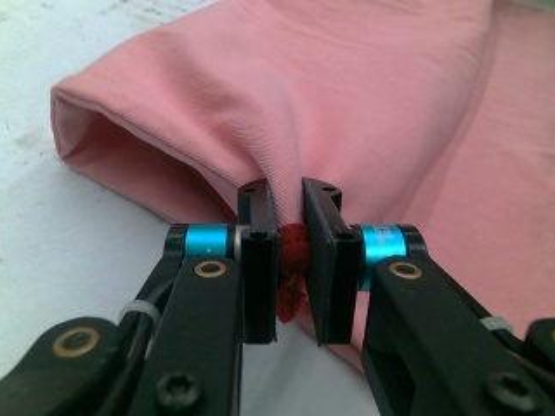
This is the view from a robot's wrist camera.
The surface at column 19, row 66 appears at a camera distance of 0.18 m.
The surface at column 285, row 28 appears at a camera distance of 0.24 m.
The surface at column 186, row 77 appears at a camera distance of 0.14 m.
